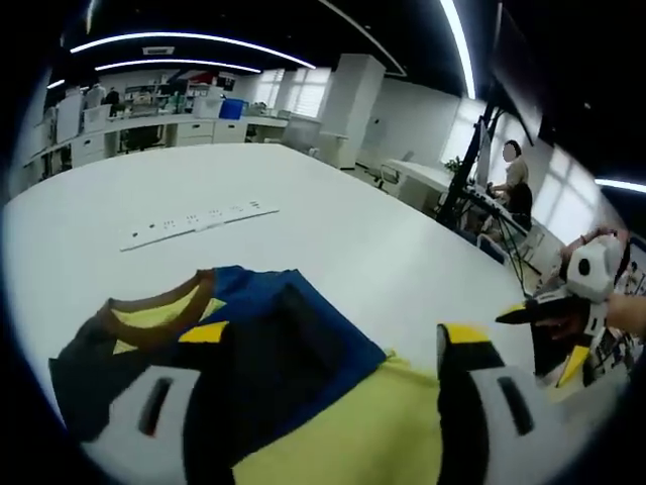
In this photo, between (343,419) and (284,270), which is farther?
(284,270)

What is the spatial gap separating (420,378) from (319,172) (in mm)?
672

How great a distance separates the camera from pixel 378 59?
3177 mm

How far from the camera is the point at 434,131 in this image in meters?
3.903

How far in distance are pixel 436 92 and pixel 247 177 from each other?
200.65 inches

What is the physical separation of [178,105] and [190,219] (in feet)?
18.327

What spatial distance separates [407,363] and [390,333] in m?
0.043

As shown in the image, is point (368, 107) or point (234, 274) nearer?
point (234, 274)

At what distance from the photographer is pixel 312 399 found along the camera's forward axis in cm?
13.4

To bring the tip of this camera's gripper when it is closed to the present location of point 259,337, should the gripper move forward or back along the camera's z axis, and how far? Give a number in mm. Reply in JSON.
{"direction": "forward", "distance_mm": 43}

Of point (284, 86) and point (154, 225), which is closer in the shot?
point (154, 225)

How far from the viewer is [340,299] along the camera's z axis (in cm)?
25.0

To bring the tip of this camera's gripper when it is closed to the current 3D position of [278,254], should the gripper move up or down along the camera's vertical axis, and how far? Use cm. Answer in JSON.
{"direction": "up", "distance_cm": 2.8}

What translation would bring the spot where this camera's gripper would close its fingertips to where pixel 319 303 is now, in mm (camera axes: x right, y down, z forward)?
(-12, 21, 98)

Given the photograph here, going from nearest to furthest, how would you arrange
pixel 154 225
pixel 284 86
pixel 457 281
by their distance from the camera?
pixel 154 225, pixel 457 281, pixel 284 86

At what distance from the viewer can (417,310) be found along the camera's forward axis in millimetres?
267

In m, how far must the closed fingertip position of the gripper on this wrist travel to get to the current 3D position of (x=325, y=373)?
0.073

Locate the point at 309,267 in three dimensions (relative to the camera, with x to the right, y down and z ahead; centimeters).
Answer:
(-3.2, 4.0, 28.6)

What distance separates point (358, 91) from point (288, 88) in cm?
283.2

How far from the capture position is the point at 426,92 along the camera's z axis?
3715mm

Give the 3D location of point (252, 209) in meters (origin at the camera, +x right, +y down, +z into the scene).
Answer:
(-0.147, -0.051, 0.370)

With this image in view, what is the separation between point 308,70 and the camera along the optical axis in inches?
176.53

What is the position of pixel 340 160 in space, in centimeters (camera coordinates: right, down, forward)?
(15.2, -151.1, 397.6)

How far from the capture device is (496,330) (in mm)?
259

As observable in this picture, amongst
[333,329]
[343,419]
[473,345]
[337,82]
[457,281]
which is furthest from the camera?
[337,82]

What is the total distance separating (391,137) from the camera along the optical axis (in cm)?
445.8

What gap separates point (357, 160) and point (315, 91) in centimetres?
218.0
